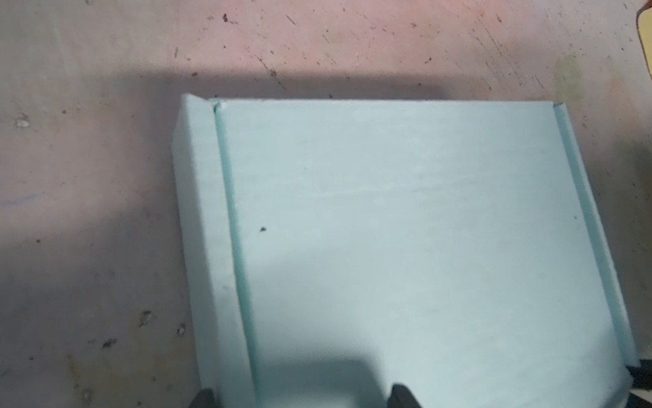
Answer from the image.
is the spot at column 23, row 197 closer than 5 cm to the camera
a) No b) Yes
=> a
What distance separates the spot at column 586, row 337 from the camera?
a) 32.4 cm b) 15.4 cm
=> b
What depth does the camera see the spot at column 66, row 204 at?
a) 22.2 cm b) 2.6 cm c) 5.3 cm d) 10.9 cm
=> d
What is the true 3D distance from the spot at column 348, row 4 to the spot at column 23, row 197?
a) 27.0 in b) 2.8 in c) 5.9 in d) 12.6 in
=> c
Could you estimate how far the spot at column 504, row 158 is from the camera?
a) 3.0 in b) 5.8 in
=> b
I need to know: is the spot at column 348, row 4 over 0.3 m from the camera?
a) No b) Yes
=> a
